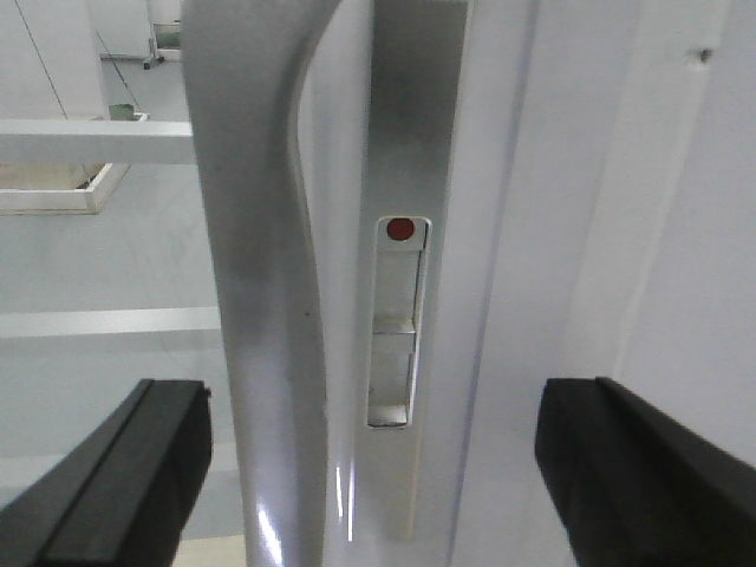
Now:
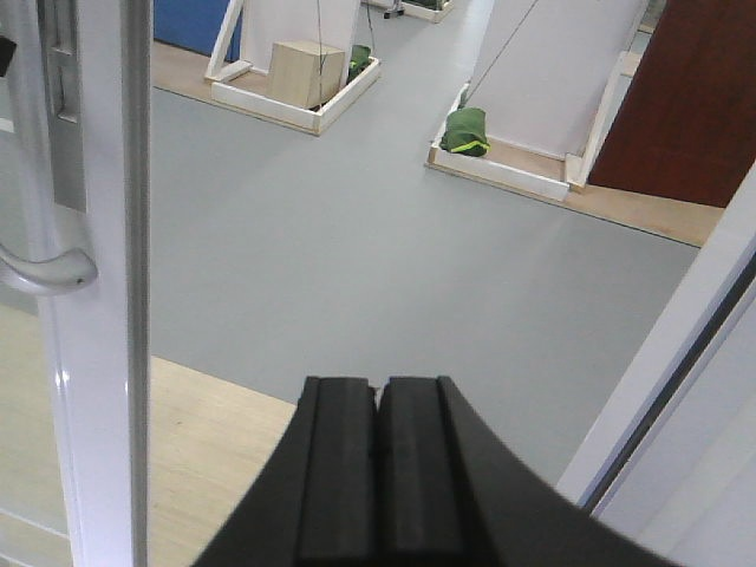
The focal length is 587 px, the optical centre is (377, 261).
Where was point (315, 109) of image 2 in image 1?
[84, 186]
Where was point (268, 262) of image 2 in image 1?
[66, 381]
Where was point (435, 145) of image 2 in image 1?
hidden
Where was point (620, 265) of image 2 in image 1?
hidden
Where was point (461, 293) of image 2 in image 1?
hidden
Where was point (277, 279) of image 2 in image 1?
[81, 397]
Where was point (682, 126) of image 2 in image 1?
hidden
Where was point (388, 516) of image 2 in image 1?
on the gripper
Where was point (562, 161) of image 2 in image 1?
hidden
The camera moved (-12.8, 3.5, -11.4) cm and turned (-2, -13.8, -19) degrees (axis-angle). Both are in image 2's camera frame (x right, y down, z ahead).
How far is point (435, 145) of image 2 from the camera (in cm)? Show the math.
Match in image 1: hidden, so can't triangulate
Depth: about 251.6 cm
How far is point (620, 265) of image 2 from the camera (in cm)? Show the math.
Match in image 1: hidden, so can't triangulate
Depth: about 214.0 cm
